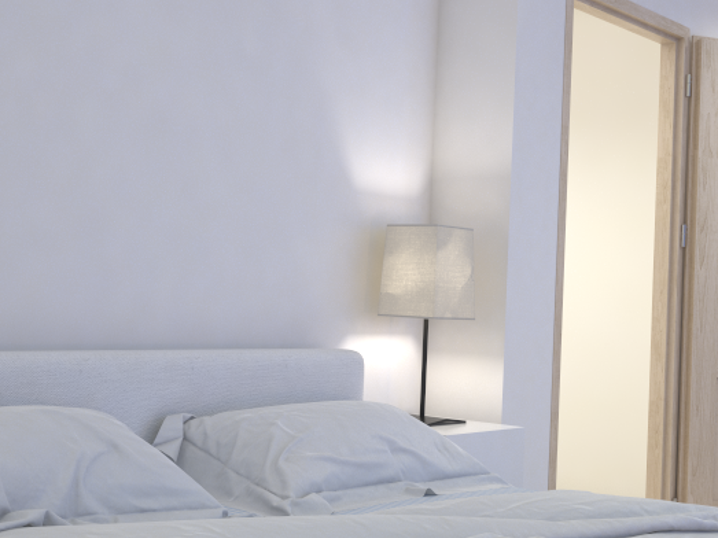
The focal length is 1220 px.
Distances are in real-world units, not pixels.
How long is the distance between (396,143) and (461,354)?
694 mm

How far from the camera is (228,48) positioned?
3.21 metres

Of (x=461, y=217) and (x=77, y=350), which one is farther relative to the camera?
(x=461, y=217)

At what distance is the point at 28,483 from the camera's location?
215cm

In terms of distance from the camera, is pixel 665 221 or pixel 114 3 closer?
pixel 114 3

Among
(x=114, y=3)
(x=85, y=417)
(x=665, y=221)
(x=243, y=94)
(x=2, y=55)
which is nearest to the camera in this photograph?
(x=85, y=417)

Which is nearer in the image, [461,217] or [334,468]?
[334,468]

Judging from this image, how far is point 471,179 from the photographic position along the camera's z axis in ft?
12.6

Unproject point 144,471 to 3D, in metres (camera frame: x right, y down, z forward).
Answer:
(-0.41, 0.39, 2.35)

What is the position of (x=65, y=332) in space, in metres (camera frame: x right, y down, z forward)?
(-0.68, 0.15, 2.83)

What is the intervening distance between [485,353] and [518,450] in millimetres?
339

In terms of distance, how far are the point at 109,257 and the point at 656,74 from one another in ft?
11.7

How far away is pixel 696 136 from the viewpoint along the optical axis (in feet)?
15.3

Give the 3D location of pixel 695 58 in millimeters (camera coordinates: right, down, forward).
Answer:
(1297, -813, 4682)

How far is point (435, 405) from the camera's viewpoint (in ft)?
12.7

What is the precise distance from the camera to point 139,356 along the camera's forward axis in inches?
110

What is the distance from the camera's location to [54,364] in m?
2.60

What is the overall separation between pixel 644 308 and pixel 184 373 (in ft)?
10.9

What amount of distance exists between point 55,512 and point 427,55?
86.4 inches

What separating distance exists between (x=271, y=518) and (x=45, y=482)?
414 mm

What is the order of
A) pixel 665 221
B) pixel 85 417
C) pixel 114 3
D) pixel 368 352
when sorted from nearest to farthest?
1. pixel 85 417
2. pixel 114 3
3. pixel 368 352
4. pixel 665 221

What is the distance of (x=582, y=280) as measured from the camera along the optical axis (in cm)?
593

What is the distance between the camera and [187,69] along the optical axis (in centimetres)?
310
